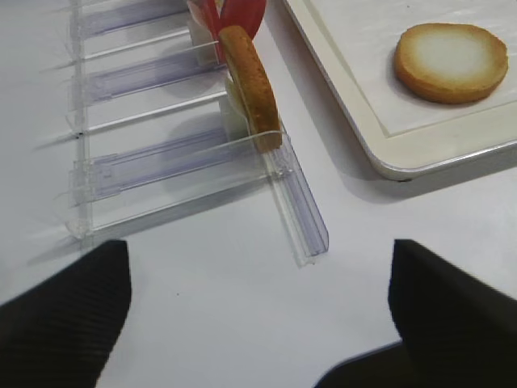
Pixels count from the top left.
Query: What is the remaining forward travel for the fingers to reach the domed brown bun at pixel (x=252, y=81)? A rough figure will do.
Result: I'd say 7 in.
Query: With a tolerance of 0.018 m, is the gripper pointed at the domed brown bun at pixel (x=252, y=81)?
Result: no
